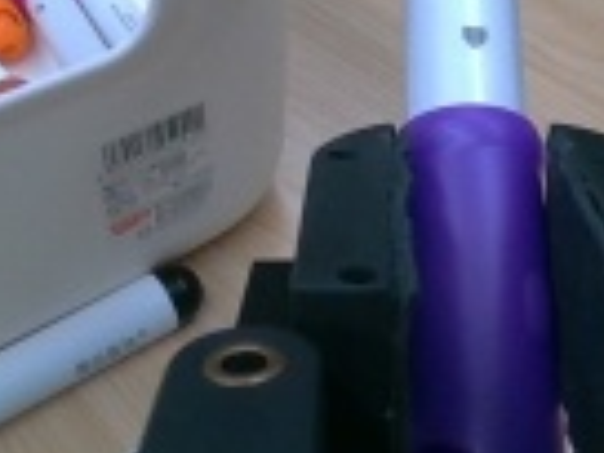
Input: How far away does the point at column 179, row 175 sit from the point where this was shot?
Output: 223mm.
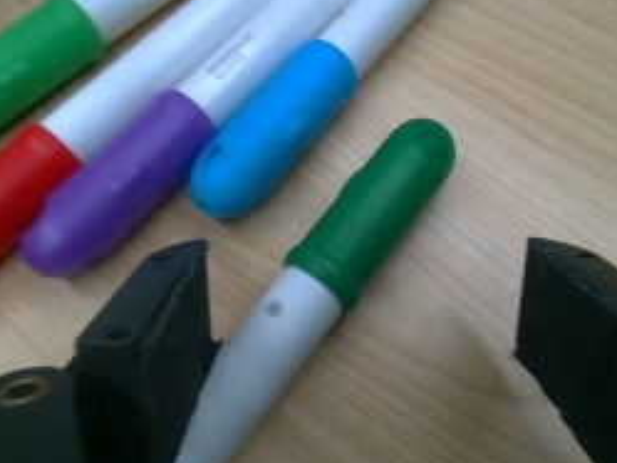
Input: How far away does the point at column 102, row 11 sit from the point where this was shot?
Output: 133mm.
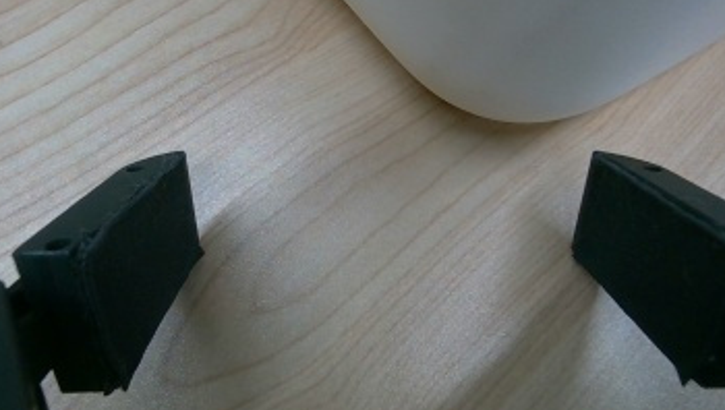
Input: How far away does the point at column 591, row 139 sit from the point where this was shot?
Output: 146mm.
